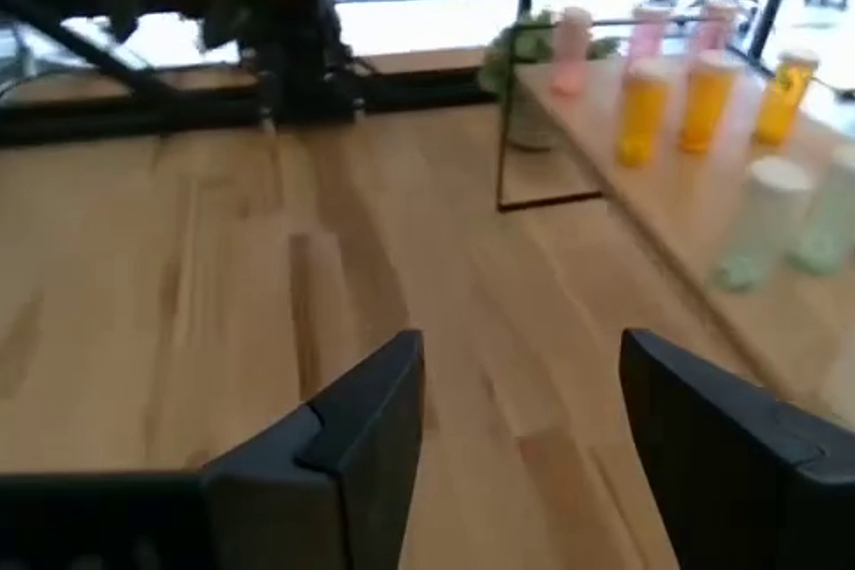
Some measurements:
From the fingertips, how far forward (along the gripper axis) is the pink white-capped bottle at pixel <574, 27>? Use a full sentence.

Moving straight along its axis, the tool tip reaches the level of the pink white-capped bottle at pixel <574, 27> after 13.5 in.

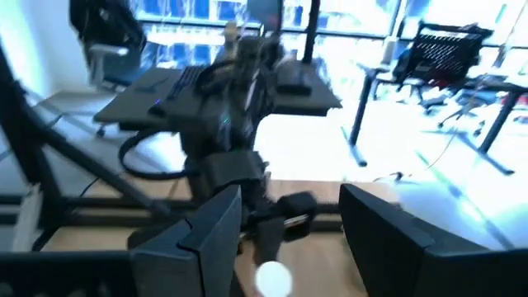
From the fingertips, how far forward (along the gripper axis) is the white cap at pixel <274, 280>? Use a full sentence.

Moving straight along its axis, the tool tip reaches the level of the white cap at pixel <274, 280> after 3.0 in.

